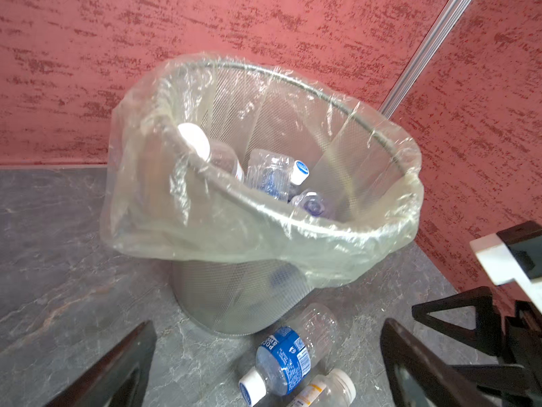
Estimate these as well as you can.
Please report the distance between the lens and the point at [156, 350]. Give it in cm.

30.4 cm

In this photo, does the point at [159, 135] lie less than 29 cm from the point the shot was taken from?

Yep

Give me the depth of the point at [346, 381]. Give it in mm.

315 mm

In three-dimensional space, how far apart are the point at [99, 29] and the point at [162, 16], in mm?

94 mm

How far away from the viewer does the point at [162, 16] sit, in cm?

35.8 cm

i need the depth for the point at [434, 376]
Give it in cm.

6.6 cm

